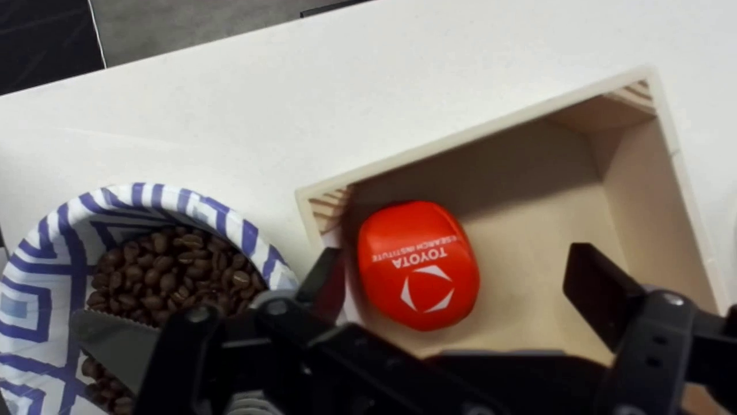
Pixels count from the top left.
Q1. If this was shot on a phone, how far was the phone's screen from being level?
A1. About 6 deg.

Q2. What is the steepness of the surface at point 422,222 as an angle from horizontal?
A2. About 41 deg.

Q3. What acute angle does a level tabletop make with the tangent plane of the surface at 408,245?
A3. About 20 deg.

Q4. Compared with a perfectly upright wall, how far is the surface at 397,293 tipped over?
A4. About 76 deg.

